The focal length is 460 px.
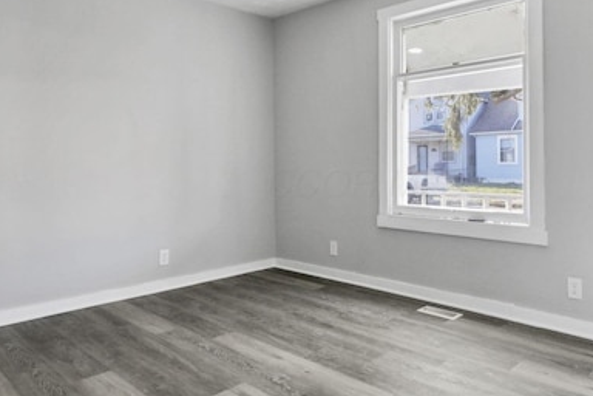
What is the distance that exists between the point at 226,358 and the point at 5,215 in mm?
1991

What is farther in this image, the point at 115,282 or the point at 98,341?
the point at 115,282

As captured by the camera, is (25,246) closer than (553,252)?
No

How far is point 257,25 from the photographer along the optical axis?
4927 mm

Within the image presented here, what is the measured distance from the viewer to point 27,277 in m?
3.73

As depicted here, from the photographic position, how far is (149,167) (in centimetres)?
427

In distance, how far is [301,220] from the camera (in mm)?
4837

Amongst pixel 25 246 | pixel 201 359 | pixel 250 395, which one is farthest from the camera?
pixel 25 246

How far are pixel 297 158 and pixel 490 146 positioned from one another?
211 centimetres

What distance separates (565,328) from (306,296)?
202 centimetres

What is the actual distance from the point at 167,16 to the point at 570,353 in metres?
4.13

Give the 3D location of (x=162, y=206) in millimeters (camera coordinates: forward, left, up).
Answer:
(4369, 1158, -68)

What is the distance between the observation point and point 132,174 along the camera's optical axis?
418cm

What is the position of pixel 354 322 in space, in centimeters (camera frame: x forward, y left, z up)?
(328, -43, -88)

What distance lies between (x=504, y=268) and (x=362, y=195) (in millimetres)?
1476

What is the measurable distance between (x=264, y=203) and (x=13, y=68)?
2.43 m

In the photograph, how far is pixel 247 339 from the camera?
121 inches

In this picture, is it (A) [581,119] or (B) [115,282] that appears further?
(B) [115,282]

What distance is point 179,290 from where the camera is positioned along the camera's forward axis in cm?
435

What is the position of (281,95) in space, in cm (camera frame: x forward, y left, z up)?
(499, 13, 111)

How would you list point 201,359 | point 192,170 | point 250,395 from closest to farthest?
point 250,395 → point 201,359 → point 192,170

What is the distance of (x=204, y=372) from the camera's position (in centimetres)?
264

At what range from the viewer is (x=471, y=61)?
3.38m
